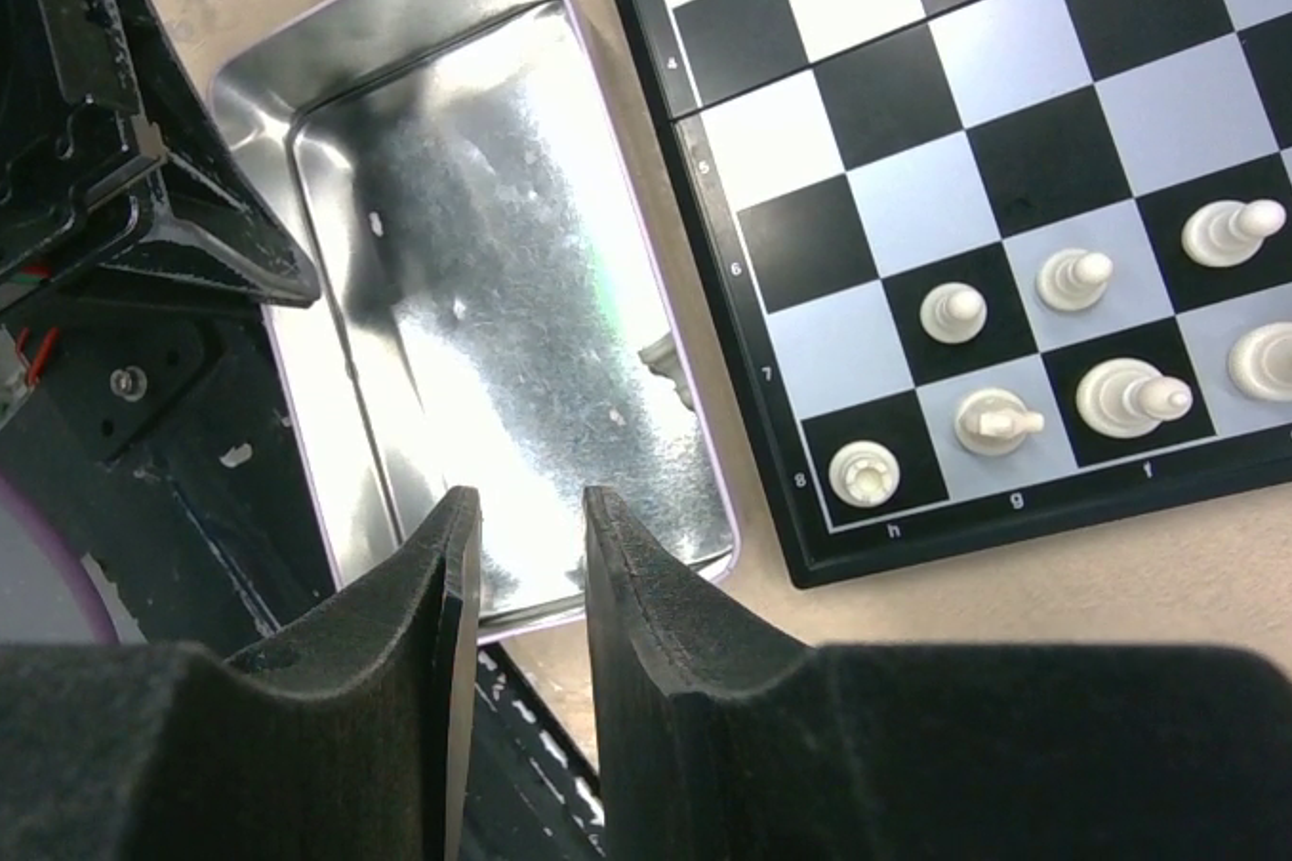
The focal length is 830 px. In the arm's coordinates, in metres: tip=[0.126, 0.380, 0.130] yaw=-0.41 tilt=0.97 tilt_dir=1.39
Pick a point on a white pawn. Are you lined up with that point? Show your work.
White pawn: pixel (1228, 231)
Spot straight below the gripper: (655, 479)
Offset right in the picture ≈ 0.142 m
Offset up in the picture ≈ 0.060 m
Picture right, in the arm's axes = (cos(yaw), sin(yaw)) = (cos(-0.41), sin(-0.41)) = (0.917, -0.399)
Picture up, in the arm's axes = (-sin(yaw), cos(yaw)) = (0.399, 0.917)
Move = offset right * picture right + offset up * picture up = 0.142 * (0.917, -0.399) + 0.060 * (0.399, 0.917) = (0.154, -0.002) m
Target = tip + move = (0.126, 0.380) + (0.154, -0.002) = (0.280, 0.378) m
Distance to move = sqrt(0.154^2 + (-0.002)^2) = 0.154 m
Lined up (within 0.02 m)? 0.154 >= 0.02, so no
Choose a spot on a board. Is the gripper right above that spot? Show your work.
Board: pixel (948, 113)
Spot straight below the gripper: (655, 479)
Offset right in the picture ≈ 0.084 m
Offset up in the picture ≈ 0.100 m
Picture right, in the arm's axes = (cos(yaw), sin(yaw)) = (cos(-0.41), sin(-0.41)) = (0.917, -0.399)
Picture up, in the arm's axes = (-sin(yaw), cos(yaw)) = (0.399, 0.917)
Move = offset right * picture right + offset up * picture up = 0.084 * (0.917, -0.399) + 0.100 * (0.399, 0.917) = (0.117, 0.058) m
Target = tip + move = (0.126, 0.380) + (0.117, 0.058) = (0.243, 0.438) m
Distance to move = sqrt(0.117^2 + 0.058^2) = 0.131 m
Lined up (within 0.02 m)? 0.131 >= 0.02, so no
